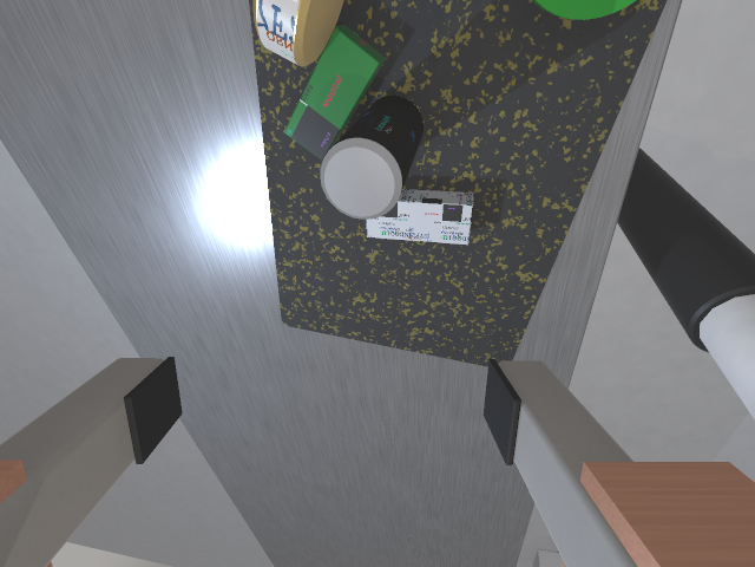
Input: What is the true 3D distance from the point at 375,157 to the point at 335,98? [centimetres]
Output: 12.1 centimeters
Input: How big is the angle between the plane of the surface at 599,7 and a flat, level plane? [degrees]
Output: 0°
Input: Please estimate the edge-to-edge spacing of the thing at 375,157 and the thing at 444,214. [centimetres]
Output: 3.2 centimeters
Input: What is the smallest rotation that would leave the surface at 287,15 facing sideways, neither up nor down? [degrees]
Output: 77°
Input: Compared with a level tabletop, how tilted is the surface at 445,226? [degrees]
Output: 0°
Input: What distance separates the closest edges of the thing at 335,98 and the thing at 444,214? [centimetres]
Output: 5.1 centimeters
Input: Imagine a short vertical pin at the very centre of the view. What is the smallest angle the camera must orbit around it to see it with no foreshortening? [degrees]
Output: 52°
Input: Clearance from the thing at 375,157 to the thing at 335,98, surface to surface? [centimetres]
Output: 0.9 centimeters
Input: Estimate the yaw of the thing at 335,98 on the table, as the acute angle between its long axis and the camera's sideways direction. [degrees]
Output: 56°
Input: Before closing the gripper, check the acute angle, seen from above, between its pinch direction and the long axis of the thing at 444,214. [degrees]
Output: 3°
